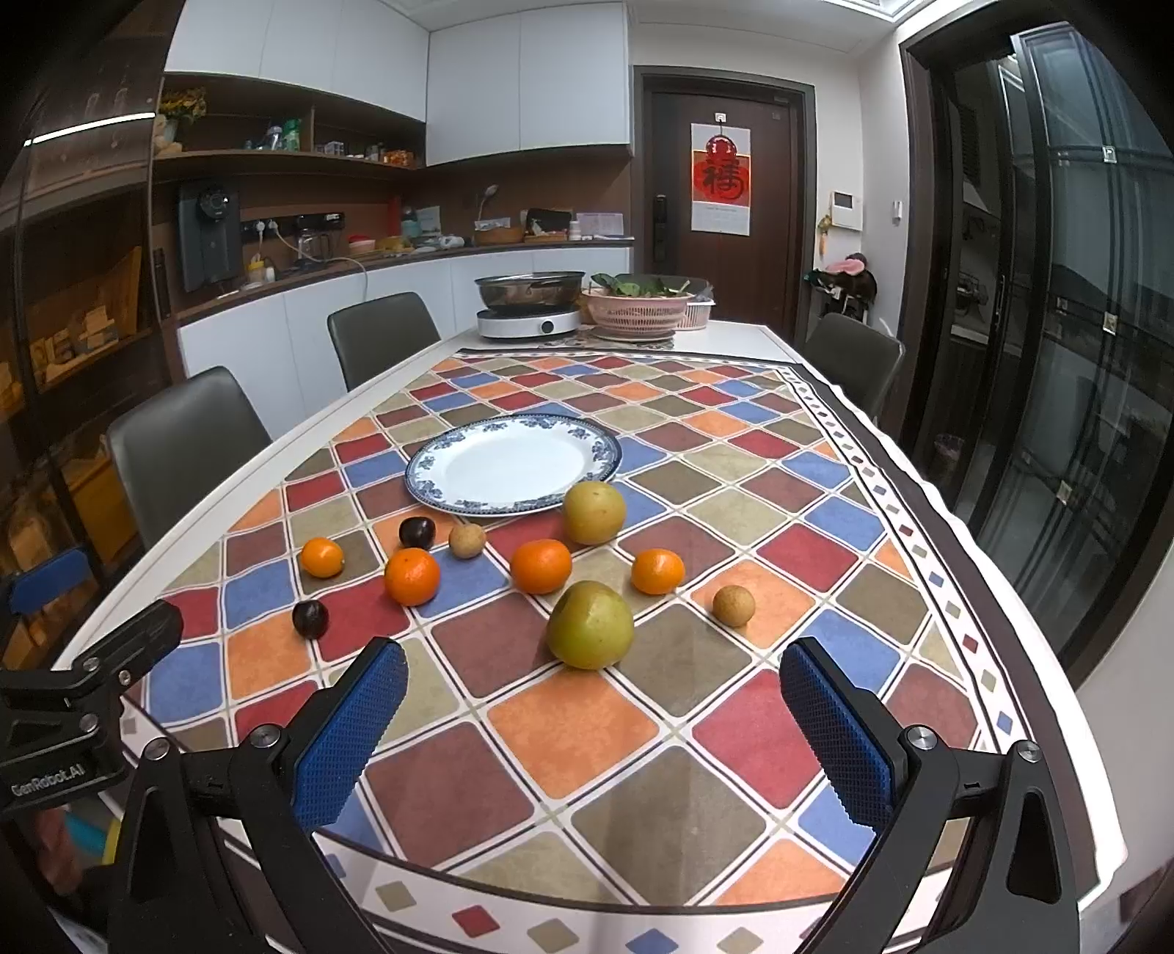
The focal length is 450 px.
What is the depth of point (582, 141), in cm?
156.9
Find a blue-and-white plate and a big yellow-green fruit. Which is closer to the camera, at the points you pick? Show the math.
Blue-and-white plate: pixel (511, 465), depth: about 45.8 cm
Big yellow-green fruit: pixel (588, 627), depth: about 22.8 cm
Compare the depths: 22.8 < 45.8
Closer to the camera: big yellow-green fruit
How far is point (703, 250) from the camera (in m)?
2.191
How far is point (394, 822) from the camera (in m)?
0.162
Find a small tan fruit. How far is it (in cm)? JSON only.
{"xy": [735, 607], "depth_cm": 26.3}
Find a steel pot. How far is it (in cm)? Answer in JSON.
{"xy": [507, 296], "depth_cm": 92.9}
